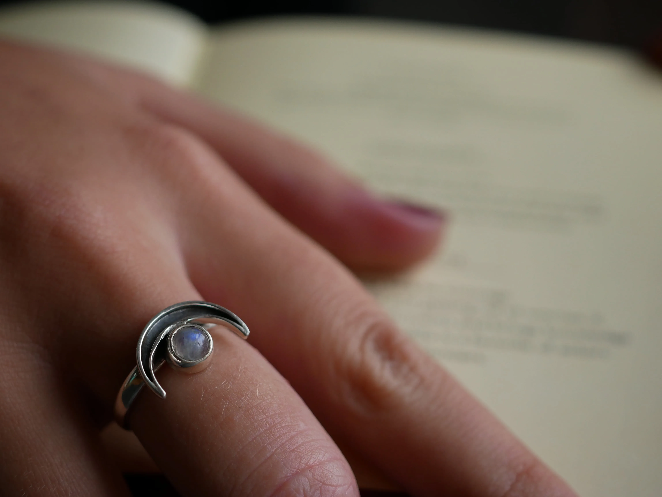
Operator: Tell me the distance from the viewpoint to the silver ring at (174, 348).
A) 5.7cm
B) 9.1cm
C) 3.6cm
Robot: B) 9.1cm
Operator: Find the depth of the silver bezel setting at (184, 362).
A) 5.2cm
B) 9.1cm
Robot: B) 9.1cm
